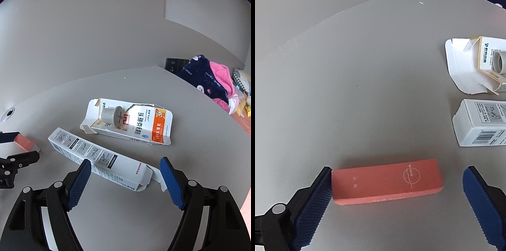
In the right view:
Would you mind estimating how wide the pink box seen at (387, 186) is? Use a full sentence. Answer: Width-wise, the pink box seen at (387, 186) comes in at 2.2 centimetres.
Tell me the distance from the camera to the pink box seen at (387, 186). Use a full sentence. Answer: In camera coordinates, the pink box seen at (387, 186) has a depth of 10.4 centimetres.
